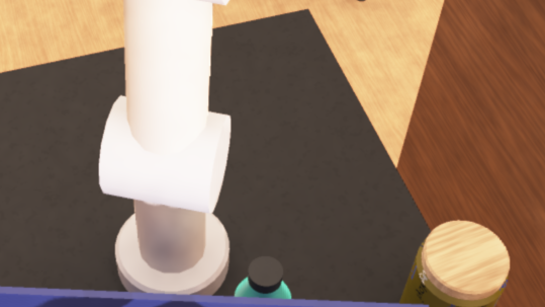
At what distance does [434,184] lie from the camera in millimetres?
1474

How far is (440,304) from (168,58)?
33.6 cm

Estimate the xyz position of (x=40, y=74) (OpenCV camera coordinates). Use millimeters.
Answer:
(-287, -98, 1089)

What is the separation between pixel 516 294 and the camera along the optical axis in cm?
129.1

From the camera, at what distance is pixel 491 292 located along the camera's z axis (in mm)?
783

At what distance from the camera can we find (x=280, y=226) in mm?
970

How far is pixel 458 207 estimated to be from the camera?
4.614ft

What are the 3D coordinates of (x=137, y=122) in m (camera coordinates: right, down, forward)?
(-0.113, -0.026, 0.731)

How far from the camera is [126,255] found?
894mm

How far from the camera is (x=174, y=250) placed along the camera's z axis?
0.851 meters

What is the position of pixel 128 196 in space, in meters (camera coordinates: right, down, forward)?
(-0.127, 0.038, 0.776)

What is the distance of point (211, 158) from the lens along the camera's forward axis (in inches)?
29.17

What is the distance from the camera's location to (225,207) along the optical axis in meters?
0.981
